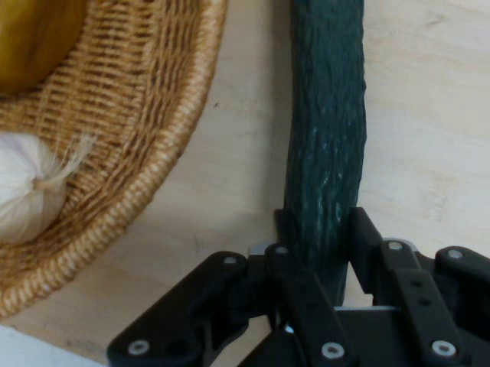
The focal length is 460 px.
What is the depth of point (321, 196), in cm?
18.6
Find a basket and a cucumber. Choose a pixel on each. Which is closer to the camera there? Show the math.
Basket: pixel (132, 84), depth ≈ 25.1 cm
Cucumber: pixel (325, 156), depth ≈ 18.7 cm
Comparison: 18.7 < 25.1
Answer: cucumber
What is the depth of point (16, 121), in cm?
24.9
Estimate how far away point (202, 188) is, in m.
0.248
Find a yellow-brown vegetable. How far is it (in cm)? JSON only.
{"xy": [40, 30], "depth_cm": 21.7}
